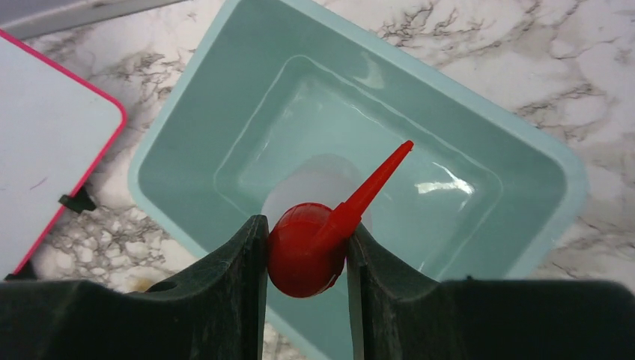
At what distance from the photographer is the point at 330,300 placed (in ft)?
0.967

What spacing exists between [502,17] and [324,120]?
0.711 ft

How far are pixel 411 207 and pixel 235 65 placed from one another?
228mm

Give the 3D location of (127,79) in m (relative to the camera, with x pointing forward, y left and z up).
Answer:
(0.462, 0.275, 0.146)

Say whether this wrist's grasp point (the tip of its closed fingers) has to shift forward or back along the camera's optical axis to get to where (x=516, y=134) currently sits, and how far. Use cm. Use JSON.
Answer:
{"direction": "forward", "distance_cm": 5.3}

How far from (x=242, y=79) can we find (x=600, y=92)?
349 mm

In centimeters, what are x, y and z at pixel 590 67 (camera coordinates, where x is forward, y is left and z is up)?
(31.8, -26.8, 11.3)

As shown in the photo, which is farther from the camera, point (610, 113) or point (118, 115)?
point (118, 115)

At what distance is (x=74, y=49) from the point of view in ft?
1.610

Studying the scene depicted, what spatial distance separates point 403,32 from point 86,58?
18.22 inches

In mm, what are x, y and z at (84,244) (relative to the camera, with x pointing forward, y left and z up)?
(471, 343, -92)

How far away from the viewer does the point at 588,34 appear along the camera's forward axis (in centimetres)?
31.9

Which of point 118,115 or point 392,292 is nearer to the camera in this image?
point 392,292

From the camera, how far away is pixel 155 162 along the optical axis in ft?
0.931

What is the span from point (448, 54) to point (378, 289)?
35.1cm

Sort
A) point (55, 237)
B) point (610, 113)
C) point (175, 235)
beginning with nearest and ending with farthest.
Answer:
point (175, 235)
point (610, 113)
point (55, 237)

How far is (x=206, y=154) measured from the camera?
333mm

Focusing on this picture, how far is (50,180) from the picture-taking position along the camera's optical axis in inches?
16.68

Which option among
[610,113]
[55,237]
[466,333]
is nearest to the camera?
[466,333]

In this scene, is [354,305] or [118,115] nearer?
[354,305]

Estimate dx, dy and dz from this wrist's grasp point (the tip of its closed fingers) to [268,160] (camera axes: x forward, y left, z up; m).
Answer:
(0.247, 0.057, 0.044)

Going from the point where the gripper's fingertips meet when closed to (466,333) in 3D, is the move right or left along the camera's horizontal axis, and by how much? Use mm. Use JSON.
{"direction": "right", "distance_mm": 20}

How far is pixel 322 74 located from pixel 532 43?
220 millimetres

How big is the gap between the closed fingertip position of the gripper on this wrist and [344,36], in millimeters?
153

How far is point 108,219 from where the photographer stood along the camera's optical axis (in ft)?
1.513

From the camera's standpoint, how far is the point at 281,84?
36.5 centimetres

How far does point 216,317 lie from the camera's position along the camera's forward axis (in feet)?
0.224
